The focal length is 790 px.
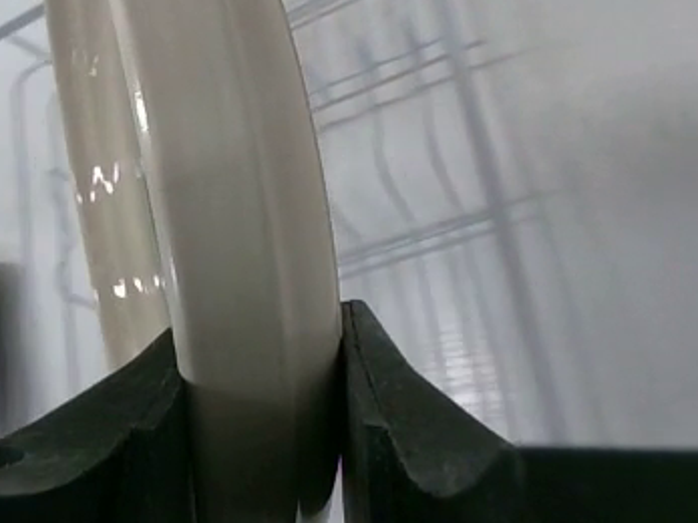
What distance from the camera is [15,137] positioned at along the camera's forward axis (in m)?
0.626

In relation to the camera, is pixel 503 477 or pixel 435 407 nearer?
pixel 503 477

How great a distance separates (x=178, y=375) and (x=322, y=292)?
2.3cm

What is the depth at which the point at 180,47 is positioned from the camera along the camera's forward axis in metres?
0.099

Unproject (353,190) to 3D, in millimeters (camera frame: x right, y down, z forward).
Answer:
(2, -43, 475)

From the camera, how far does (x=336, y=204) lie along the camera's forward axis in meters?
0.479

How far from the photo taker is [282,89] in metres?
0.108

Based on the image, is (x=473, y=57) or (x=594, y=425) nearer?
(x=594, y=425)

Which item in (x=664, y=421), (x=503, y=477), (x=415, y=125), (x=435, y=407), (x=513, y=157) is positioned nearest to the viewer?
(x=503, y=477)

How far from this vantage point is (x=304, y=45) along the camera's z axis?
1.665ft

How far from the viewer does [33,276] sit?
59.1cm

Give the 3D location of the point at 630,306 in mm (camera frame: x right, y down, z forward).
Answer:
(137, 22, 395)

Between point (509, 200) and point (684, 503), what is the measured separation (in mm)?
406

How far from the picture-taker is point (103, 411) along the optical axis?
0.090m

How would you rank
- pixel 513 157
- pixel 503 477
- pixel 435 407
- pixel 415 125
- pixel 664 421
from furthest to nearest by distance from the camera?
pixel 415 125, pixel 513 157, pixel 664 421, pixel 435 407, pixel 503 477

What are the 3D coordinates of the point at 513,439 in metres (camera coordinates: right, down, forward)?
(0.083, 0.090, 0.412)

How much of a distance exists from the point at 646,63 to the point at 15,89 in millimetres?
490

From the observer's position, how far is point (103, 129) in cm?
23.2

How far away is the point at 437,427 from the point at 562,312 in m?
0.336

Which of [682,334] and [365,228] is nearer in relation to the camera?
[682,334]

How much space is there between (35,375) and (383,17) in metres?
0.356

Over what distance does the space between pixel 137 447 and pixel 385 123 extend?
16.10 inches

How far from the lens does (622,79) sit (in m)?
0.412
